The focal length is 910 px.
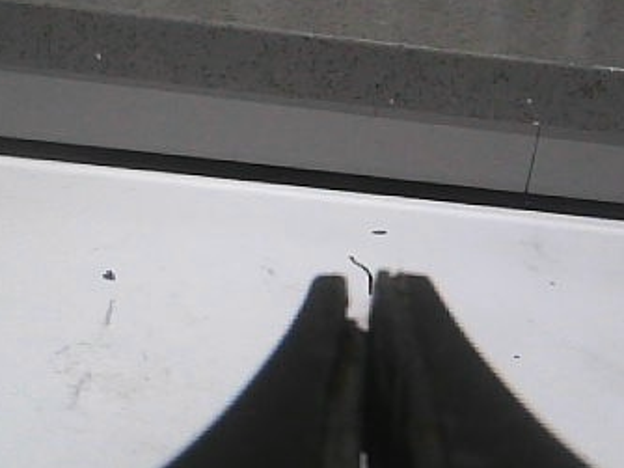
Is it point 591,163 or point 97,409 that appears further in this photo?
point 591,163

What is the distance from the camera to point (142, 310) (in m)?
0.432

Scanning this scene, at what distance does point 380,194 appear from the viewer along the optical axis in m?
0.563

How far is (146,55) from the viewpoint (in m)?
0.518

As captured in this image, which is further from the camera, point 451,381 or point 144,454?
point 144,454

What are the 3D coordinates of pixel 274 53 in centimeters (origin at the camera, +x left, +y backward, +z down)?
(2.1, -51.0, -10.2)

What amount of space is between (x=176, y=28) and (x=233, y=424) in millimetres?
448

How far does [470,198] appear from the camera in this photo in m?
0.558

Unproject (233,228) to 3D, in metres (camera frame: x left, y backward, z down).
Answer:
(0.042, -0.502, -0.003)

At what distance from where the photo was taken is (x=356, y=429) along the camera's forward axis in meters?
0.094

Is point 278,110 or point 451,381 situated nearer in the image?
point 451,381

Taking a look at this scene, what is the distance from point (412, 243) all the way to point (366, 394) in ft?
1.296

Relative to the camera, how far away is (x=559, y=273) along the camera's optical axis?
48.9 cm

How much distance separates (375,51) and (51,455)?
0.269 meters

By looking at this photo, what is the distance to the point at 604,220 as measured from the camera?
1.773 feet

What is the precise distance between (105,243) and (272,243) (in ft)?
0.280

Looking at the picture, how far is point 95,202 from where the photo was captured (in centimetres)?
51.4

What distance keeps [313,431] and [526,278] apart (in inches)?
16.27

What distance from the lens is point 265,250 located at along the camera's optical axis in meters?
0.485

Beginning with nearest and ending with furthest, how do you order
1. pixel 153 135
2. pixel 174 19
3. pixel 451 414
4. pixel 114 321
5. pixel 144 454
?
pixel 451 414
pixel 144 454
pixel 114 321
pixel 174 19
pixel 153 135

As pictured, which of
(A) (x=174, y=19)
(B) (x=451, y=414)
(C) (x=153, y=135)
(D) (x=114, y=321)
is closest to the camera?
(B) (x=451, y=414)

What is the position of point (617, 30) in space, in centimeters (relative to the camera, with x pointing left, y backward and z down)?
(-19.4, -56.1, -12.8)

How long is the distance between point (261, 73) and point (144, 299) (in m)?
0.152
